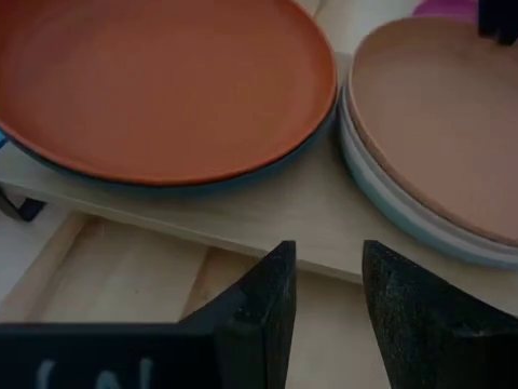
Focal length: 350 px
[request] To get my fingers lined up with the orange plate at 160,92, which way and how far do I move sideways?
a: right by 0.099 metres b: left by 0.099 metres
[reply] b
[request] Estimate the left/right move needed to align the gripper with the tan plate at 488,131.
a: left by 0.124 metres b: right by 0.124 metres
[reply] b
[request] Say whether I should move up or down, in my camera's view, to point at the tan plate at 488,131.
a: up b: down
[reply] a
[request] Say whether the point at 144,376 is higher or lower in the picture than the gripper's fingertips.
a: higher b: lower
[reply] b
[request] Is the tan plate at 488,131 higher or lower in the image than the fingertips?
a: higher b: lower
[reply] a
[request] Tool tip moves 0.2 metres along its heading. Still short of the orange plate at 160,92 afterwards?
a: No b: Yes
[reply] a
